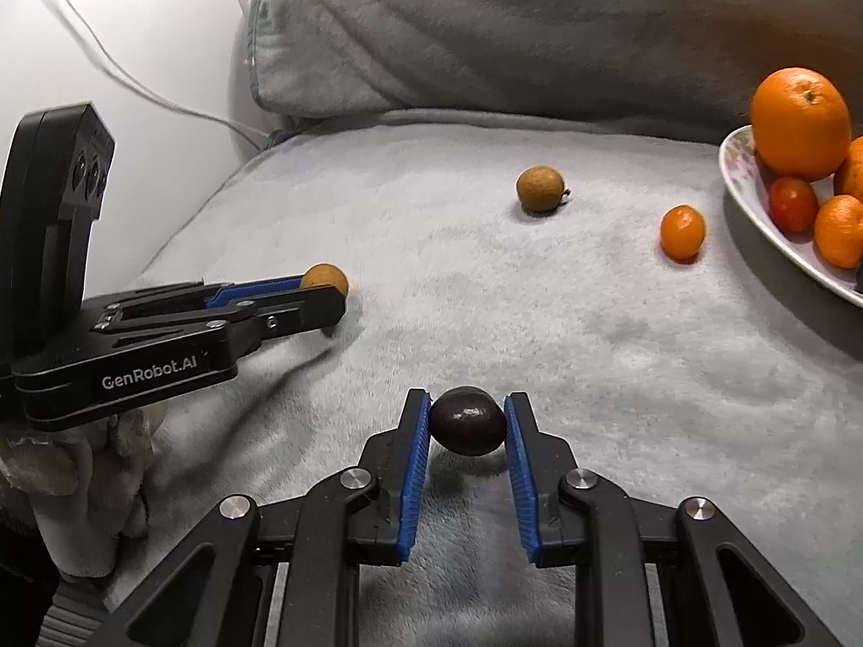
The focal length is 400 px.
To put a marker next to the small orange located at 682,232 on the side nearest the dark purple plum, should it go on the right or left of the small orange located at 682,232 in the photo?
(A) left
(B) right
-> A
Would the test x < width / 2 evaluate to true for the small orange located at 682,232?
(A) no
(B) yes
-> A
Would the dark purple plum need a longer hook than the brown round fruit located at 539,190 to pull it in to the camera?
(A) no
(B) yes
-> A
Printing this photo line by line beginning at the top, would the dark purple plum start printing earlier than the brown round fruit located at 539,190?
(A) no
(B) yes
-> A
